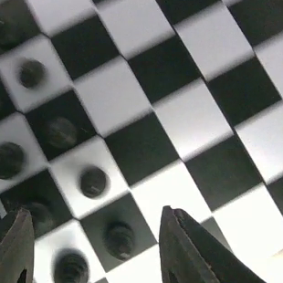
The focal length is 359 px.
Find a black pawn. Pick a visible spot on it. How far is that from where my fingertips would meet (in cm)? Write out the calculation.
Where the fingertips would meet: at (97, 231), depth ~ 9.5 cm
Black pawn: at (118, 238), depth ~ 18.2 cm
Forward = object depth - fingertip depth = 18.2 - 9.5 = 8.7 cm
Right of the fingertips ~ 1.1 cm
Down from the fingertips ~ 3.6 cm
Total distance = sqrt(forward**2 + right**2 + down**2) = sqrt(8.7**2 + 1.1**2 + 3.6**2) = 9.5 cm
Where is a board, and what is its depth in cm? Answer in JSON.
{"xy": [192, 61], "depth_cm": 19.5}
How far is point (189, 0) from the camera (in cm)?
20.0
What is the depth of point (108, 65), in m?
0.195
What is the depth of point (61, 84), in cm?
19.4
